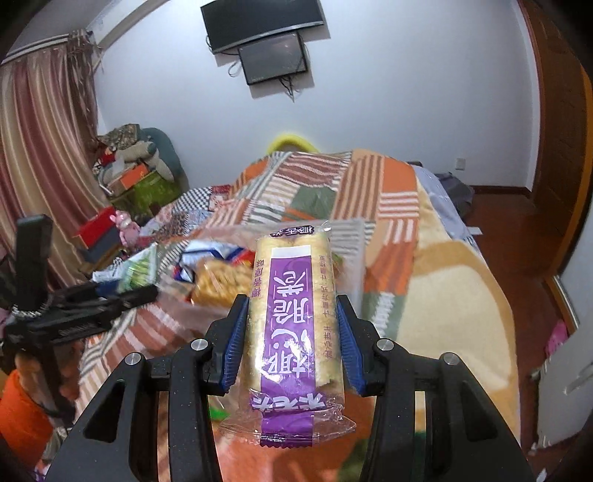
In camera coordinates, the spot at pixel (x=439, y=258) has a depth of 259mm.
The range from the camera to the spot at pixel (x=126, y=250) is 957mm.
From the viewpoint, the spot at pixel (x=116, y=219) is farther than the spot at pixel (x=165, y=300) by approximately 563mm.
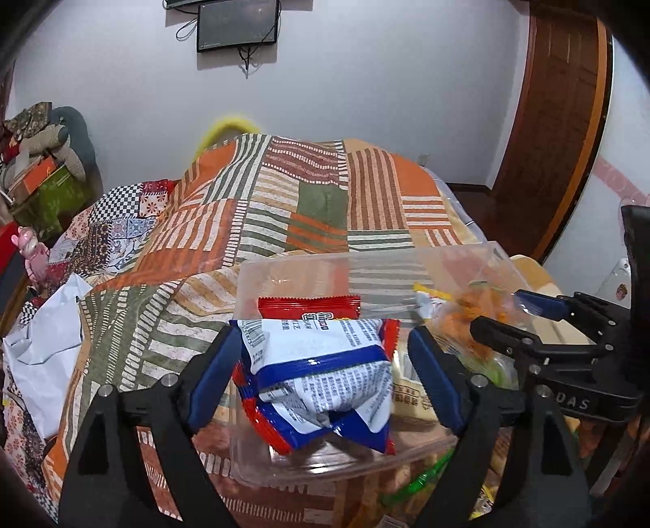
In camera coordinates, the spot at pixel (x=429, y=329) has a depth of 194mm.
The range from the camera to the spot at pixel (x=313, y=332) is 128mm.
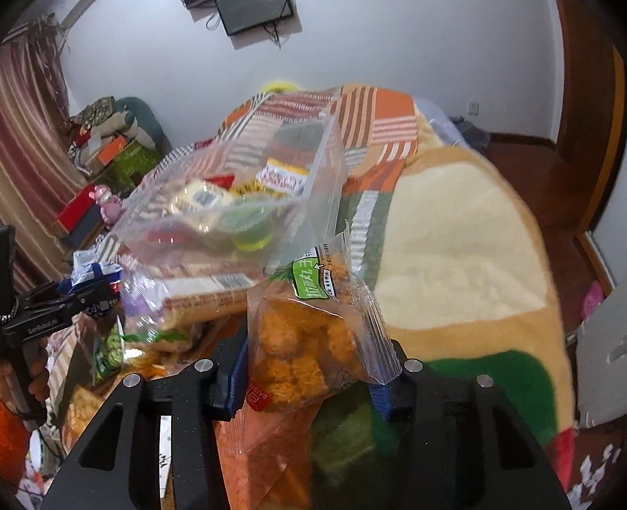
In camera coordinates, the spot at pixel (x=496, y=158) has a depth of 1189mm.
The range from the camera to the spot at pixel (x=128, y=383) is 59mm.
